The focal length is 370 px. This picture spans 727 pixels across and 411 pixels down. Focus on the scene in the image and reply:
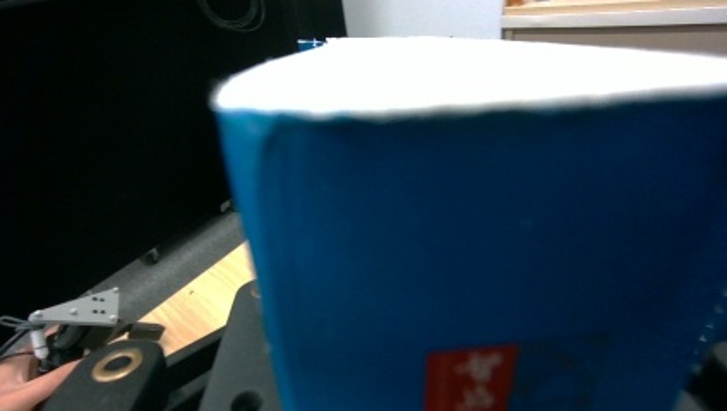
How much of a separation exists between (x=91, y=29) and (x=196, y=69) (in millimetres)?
342

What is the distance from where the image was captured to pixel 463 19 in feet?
4.528

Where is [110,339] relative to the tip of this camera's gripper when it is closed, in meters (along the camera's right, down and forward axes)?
(-0.310, 0.152, 0.329)

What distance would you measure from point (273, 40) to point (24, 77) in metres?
0.853

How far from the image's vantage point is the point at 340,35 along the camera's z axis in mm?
1541

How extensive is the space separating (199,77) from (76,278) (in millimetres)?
864

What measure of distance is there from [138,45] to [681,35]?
163.0 cm

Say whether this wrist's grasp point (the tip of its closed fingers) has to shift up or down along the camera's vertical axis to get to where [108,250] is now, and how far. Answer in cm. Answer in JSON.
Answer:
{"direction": "down", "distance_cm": 16.1}

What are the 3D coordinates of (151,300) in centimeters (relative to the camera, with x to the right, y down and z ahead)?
(-83.7, 37.6, 147.4)

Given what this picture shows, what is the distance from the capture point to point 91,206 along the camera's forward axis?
1281mm

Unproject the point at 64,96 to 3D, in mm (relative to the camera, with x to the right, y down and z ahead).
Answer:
(-880, -325, 1091)

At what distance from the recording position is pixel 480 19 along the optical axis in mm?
1349

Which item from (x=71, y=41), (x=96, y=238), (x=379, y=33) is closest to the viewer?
(x=71, y=41)

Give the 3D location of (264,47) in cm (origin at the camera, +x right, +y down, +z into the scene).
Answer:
(-40.3, -66.4, 154.3)

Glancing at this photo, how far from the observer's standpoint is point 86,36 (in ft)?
3.530

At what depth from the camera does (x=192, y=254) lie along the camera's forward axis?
1.668 meters

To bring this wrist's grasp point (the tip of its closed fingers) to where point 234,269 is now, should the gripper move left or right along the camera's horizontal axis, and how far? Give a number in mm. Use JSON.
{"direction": "left", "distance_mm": 220}

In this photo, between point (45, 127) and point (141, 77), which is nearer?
point (45, 127)

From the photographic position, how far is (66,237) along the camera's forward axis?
4.112 ft

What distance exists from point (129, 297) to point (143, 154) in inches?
23.44

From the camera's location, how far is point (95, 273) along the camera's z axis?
139.4 centimetres

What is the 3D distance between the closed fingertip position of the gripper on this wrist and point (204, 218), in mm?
1768

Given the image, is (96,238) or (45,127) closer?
(45,127)

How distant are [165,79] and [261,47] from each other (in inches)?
16.54

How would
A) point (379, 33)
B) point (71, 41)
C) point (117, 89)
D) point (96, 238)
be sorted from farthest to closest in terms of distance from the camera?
1. point (379, 33)
2. point (96, 238)
3. point (117, 89)
4. point (71, 41)

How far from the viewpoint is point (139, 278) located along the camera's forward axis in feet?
5.204

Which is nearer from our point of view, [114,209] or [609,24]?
[609,24]
